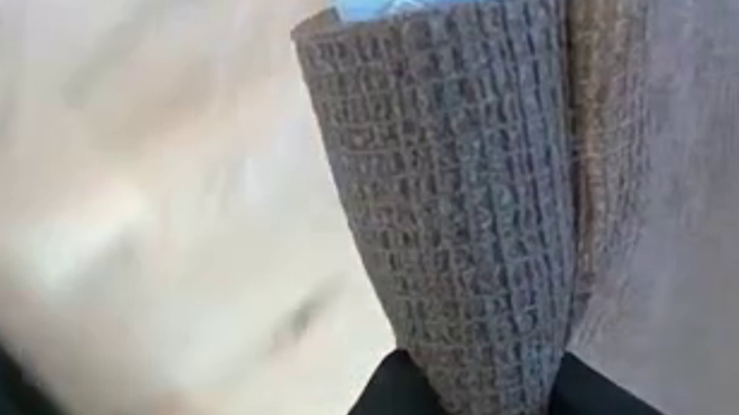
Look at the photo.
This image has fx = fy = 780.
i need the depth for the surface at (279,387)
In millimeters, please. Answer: 246 mm
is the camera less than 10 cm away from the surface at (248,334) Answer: Nope
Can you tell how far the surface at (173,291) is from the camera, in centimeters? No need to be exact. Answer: 24 cm
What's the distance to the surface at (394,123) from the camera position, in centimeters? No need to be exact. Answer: 8 cm
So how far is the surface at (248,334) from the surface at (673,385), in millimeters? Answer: 129 mm
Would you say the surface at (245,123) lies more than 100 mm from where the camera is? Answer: Yep
